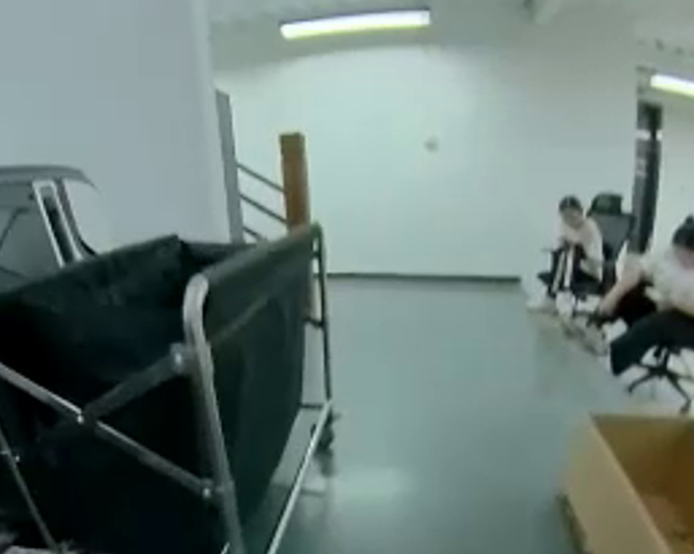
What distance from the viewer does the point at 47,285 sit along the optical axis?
71.9 cm

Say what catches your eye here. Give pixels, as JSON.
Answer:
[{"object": "cardboard box", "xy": [687, 531]}]

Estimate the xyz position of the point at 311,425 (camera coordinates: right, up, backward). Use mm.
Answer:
(-119, -537, -1417)

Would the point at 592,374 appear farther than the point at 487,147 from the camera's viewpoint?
No

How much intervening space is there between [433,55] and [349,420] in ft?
11.180

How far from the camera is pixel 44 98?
1.220m

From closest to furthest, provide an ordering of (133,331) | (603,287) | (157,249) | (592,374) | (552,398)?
(133,331) → (157,249) → (552,398) → (592,374) → (603,287)

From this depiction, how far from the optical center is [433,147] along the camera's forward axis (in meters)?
3.857

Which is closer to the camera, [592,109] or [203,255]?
[203,255]

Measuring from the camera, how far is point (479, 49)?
363.4 cm

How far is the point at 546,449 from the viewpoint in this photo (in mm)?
1435

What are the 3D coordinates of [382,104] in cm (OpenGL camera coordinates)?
(34.4, 159.2, -384.0)

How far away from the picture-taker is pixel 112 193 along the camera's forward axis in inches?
50.70

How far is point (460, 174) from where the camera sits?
3870 mm

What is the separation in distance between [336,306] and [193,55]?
2.219 meters

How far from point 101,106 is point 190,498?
130.5cm

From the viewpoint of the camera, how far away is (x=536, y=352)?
2.385 metres

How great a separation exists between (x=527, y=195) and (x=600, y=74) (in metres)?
1.325
